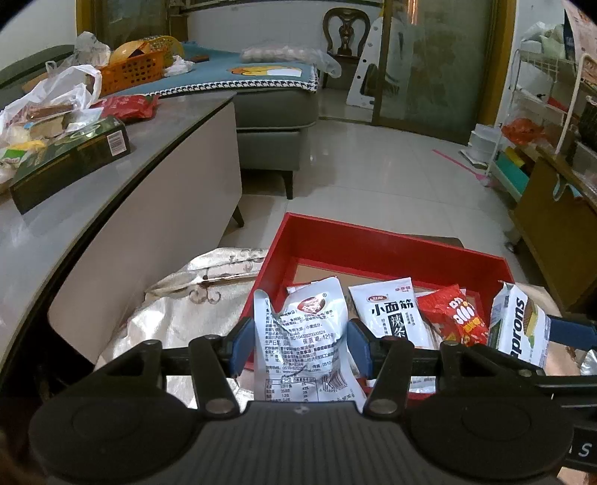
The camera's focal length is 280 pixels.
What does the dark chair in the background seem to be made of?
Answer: Dark wood
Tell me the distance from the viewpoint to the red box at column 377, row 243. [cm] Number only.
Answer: 31.5
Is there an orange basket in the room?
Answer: Yes, there is an orange basket in the background on the left.
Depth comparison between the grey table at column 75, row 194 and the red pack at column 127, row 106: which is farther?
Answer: red pack
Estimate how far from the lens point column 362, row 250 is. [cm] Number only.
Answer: 32.7
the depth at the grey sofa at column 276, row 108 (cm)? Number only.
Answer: 67.3
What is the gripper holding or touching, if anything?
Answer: The gripper is holding a white and silver snack packet between its fingers.
